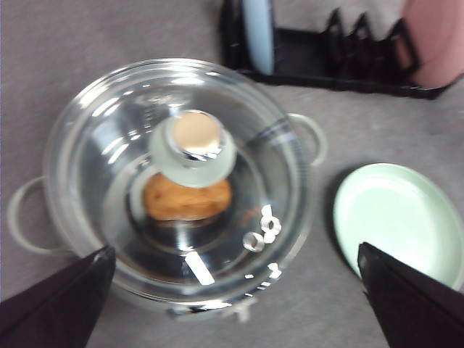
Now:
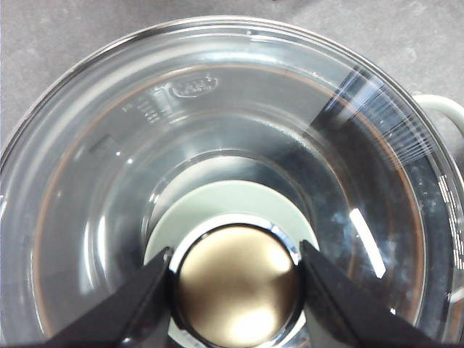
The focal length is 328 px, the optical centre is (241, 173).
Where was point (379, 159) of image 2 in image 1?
[273, 141]
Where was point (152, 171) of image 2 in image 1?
[142, 149]
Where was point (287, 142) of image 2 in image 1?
hidden
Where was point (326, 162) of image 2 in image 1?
[250, 162]
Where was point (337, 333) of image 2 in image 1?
on the gripper
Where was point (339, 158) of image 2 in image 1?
[255, 152]
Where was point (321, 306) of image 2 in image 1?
on the gripper
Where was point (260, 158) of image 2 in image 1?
hidden
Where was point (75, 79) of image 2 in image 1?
[124, 73]
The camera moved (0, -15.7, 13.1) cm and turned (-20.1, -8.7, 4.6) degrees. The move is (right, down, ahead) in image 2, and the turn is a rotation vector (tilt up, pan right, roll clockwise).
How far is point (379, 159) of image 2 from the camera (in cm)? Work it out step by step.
Same point in image 1: (273, 141)
Lens distortion: small
With the camera's turn undone = (273, 141) rotated by (20.1, 8.7, -4.6) degrees = (323, 7)
Parallax in y = 7 − 159 = -152 px
Pixels from centre = 7 − 173 = -166 px
Depth = (focal length × move down − pixels from centre × move ahead) / parallax = (328 × (-15.7) − (-166) × 13.1) / (-152) = (-5149.6 − (-2174.6)) / (-152) = -2975 / (-152) = 19.6 cm
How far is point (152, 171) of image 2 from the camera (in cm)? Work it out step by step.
Same point in image 1: (142, 149)
Lens distortion: small
With the camera's turn undone = (142, 149) rotated by (20.1, 8.7, -4.6) degrees = (182, 35)
Parallax in y = 35 − 171 = -136 px
Pixels from centre = 35 − 173 = -138 px
Depth = (focal length × move down − pixels from centre × move ahead) / parallax = (328 × (-15.7) − (-138) × 13.1) / (-136) = (-5149.6 − (-1807.8)) / (-136) = -3341.8 / (-136) = 24.6 cm
